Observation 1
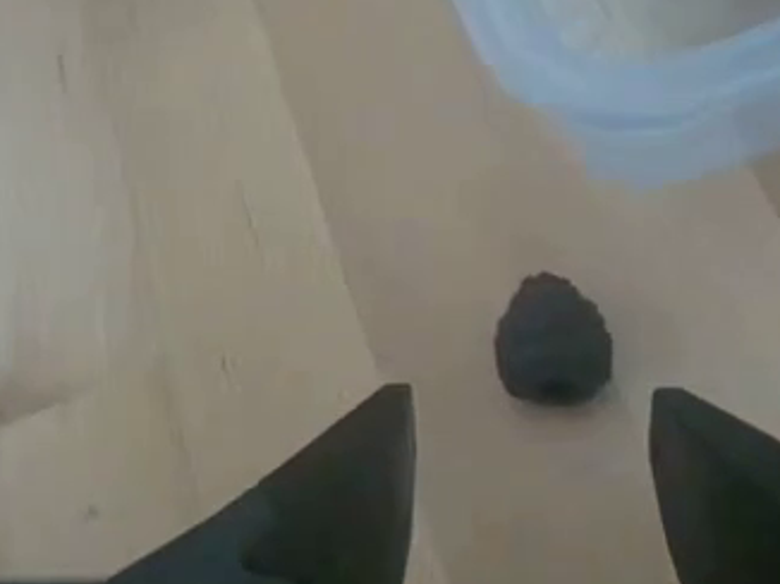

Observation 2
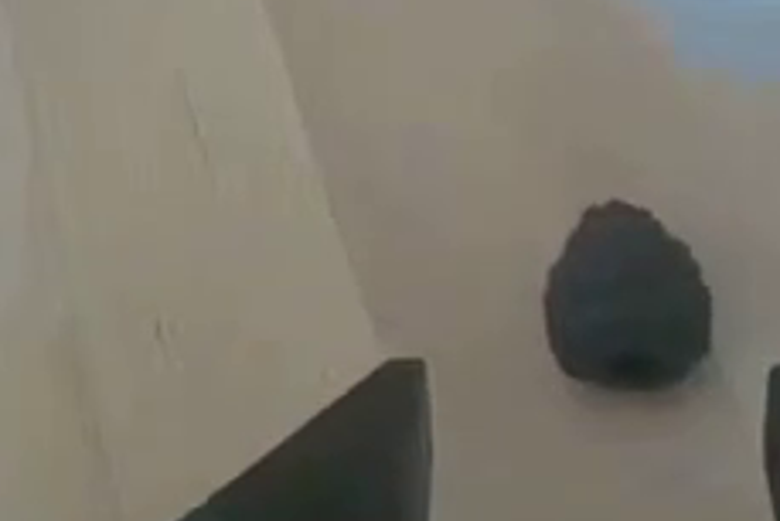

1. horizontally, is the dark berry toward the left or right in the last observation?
Right
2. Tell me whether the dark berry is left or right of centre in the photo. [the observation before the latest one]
Right
